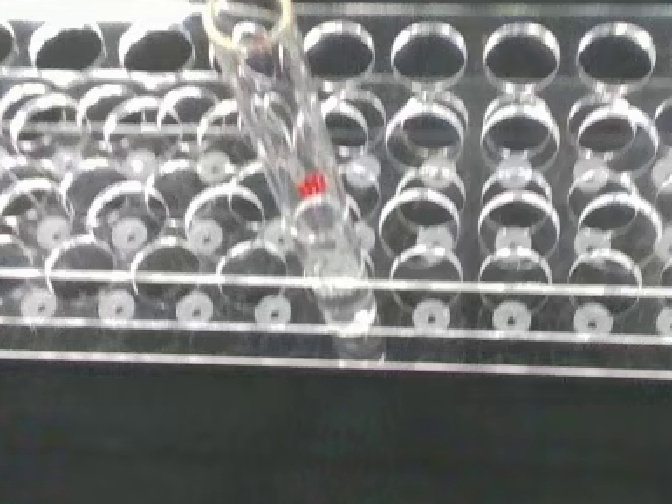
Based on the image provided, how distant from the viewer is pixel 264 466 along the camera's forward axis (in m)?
0.31

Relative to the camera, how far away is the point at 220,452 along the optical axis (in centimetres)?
31.4

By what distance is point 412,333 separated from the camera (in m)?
0.31

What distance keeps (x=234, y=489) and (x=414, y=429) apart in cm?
5.4

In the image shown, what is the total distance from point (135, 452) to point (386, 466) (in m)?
0.07

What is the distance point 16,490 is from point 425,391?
4.78 inches

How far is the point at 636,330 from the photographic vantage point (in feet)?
1.01

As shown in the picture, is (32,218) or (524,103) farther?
(32,218)

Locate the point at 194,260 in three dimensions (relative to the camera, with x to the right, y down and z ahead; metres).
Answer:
(-0.043, 0.003, 0.329)

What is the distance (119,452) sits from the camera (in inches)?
12.49

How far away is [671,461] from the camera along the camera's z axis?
298 millimetres

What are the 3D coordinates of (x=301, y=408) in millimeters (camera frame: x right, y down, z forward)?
(-10, 47, 316)

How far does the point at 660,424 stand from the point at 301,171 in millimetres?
141

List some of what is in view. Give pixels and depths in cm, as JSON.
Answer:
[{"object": "test tube", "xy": [292, 178], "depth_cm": 23.3}]

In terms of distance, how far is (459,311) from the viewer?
0.32m

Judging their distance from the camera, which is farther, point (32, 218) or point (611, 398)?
point (32, 218)

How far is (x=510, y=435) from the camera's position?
30.6cm
